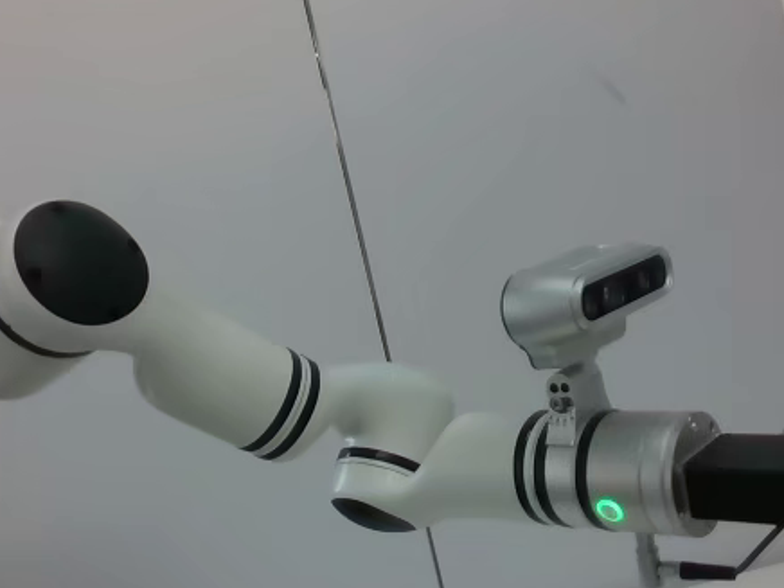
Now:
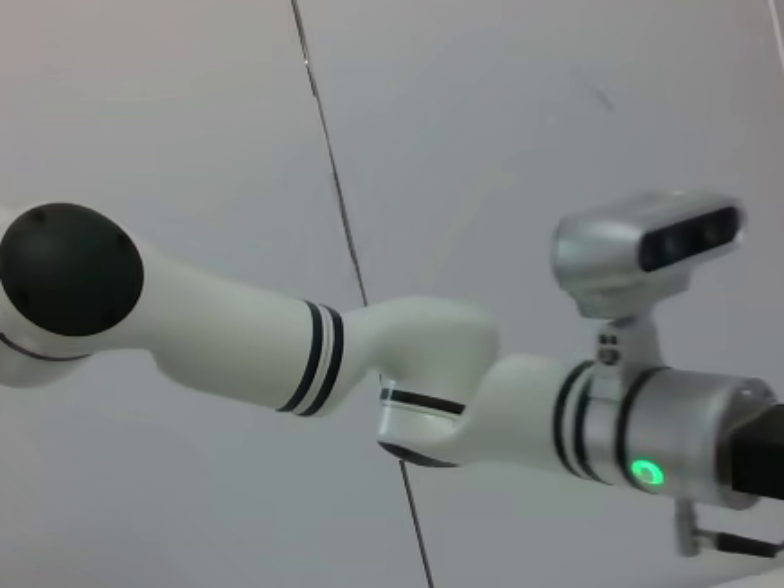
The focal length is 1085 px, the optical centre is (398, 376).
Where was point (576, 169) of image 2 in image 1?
[586, 163]
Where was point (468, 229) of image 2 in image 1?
[477, 223]
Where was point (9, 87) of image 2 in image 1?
[19, 78]
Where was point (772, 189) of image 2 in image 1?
[782, 184]
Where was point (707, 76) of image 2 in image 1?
[718, 70]
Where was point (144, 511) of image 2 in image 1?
[152, 503]
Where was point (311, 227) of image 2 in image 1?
[320, 220]
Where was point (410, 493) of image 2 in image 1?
hidden
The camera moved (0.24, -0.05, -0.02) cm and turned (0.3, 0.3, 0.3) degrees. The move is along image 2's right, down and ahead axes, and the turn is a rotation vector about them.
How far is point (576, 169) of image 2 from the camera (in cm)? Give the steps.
In image 1: (586, 163)
Lens distortion: small
With the camera's turn undone = (586, 163) rotated by (-0.3, -0.3, -0.3) degrees = (579, 168)
Shift in x = 579 - 576 = 3 px, too small to triangulate
Estimated depth ≈ 90.4 cm
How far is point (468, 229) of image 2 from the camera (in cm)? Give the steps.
In image 1: (477, 223)
Lens distortion: small
With the camera's turn undone = (477, 223) rotated by (-0.3, -0.3, -0.3) degrees = (470, 228)
Shift in x = 470 - 468 = 2 px, too small to triangulate
Estimated depth ≈ 89.1 cm
